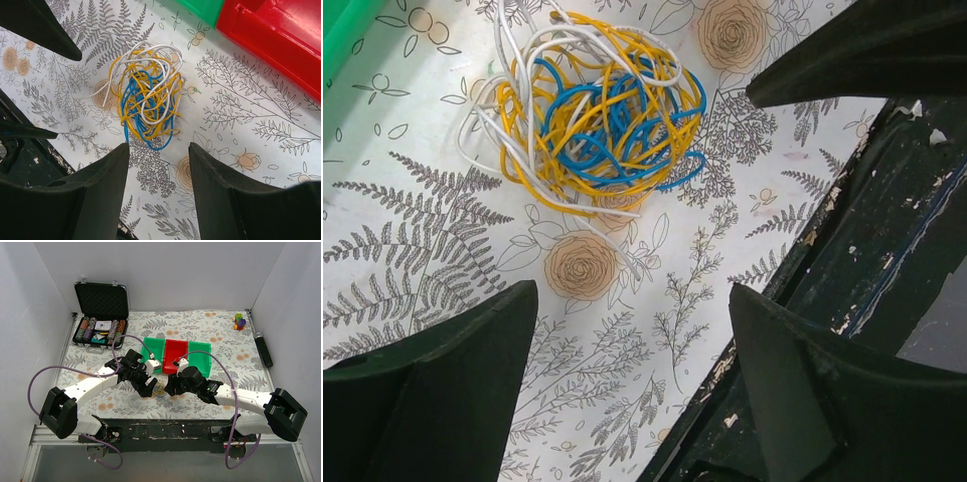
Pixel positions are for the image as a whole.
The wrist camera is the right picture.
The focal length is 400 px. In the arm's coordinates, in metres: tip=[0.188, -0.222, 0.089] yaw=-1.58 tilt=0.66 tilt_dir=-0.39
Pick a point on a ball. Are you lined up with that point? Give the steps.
Ball: pixel (593, 109)
Going straight down, the gripper lands at: (598, 243)
Gap right in the image: about -0.007 m
Gap up in the image: about 0.068 m
Image right, in the arm's axes = (cos(yaw), sin(yaw)) = (cos(-1.58), sin(-1.58)) = (-0.009, -1.000)
Image up, in the arm's axes = (-sin(yaw), cos(yaw)) = (1.000, -0.009)
Move = gap right * image right + gap up * image up = -0.007 * (-0.009, -1.000) + 0.068 * (1.000, -0.009) = (0.068, 0.006) m
New position = tip + move = (0.188, -0.222) + (0.068, 0.006) = (0.256, -0.216) m
Length of the move = sqrt(0.068^2 + 0.006^2) = 0.068 m
Lined up (within 0.02 m)? 0.068 >= 0.02, so no
